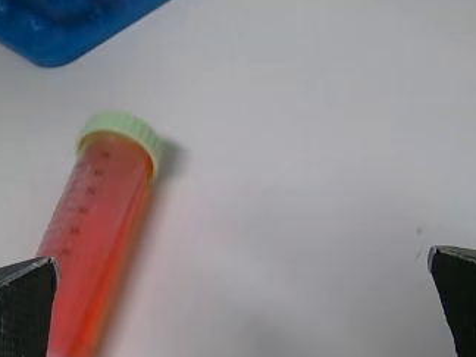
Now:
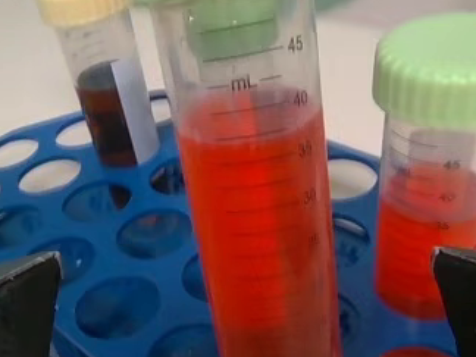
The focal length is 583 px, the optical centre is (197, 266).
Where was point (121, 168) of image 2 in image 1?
out of view
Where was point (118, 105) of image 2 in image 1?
out of view
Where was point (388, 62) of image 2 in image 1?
out of view
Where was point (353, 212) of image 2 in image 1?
out of view
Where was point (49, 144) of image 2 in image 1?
out of view
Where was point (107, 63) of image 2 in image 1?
out of view
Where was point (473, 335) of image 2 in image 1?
on the gripper
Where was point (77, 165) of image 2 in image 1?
out of view
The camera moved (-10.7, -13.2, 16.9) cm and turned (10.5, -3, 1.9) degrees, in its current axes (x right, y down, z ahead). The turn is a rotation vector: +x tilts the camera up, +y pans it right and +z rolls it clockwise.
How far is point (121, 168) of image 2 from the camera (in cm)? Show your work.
Match in image 1: out of view, so can't triangulate
Estimated depth ≈ 24.4 cm
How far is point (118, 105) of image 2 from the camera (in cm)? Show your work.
Match in image 1: out of view, so can't triangulate
Estimated depth ≈ 22.8 cm
